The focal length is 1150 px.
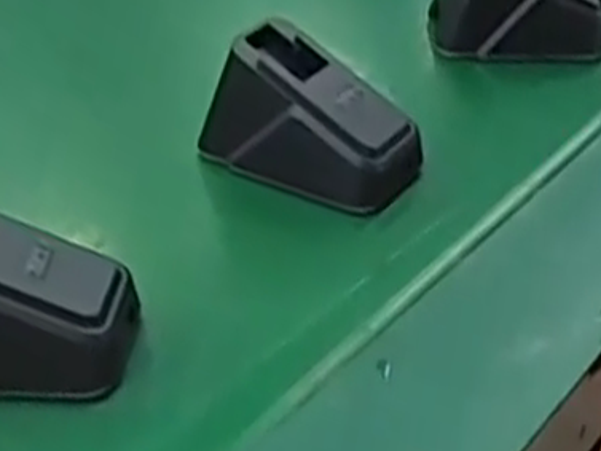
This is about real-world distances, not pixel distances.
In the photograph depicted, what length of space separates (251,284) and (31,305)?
6.8 centimetres

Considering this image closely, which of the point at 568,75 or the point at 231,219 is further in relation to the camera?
the point at 568,75

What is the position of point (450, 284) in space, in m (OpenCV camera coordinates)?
(0.044, 0.017, 0.336)

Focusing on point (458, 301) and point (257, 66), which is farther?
point (257, 66)

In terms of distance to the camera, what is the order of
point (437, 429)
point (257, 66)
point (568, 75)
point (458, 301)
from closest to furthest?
point (437, 429), point (458, 301), point (257, 66), point (568, 75)

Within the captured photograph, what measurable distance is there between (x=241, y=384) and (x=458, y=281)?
75 millimetres

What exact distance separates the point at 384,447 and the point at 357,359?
1.17 inches

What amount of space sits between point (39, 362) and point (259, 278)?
0.230ft

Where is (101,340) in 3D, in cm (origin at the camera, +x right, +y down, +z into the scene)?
(-5.0, 2.9, 29.8)

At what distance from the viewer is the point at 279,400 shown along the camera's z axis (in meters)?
0.298

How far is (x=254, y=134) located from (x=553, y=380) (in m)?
0.133

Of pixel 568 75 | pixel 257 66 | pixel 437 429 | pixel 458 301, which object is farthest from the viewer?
pixel 568 75

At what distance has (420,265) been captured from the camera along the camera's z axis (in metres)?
0.347

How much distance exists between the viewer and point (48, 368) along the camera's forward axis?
0.978ft

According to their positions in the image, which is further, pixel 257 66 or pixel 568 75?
pixel 568 75

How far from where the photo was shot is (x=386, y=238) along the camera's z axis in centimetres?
35.9

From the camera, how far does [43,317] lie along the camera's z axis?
0.962 feet

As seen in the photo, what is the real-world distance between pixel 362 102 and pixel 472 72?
0.100 metres

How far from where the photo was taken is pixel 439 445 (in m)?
0.284

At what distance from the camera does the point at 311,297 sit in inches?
12.99

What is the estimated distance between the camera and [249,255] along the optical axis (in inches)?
13.80

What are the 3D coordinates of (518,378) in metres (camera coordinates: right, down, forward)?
(0.058, 0.041, 0.302)

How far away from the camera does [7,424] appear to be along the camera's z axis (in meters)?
0.294
